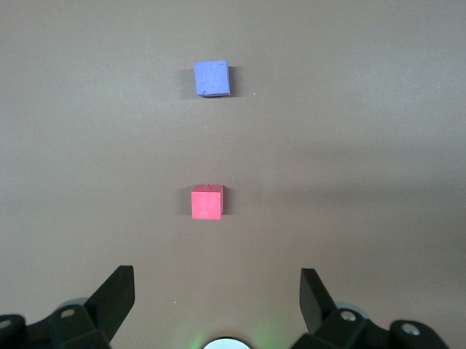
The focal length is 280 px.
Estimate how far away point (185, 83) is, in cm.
58.5
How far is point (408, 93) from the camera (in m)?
0.57
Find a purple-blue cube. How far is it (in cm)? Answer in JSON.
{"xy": [212, 78], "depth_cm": 52.6}
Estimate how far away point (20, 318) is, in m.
0.10
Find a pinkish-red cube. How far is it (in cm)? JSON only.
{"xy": [207, 203], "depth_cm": 57.8}
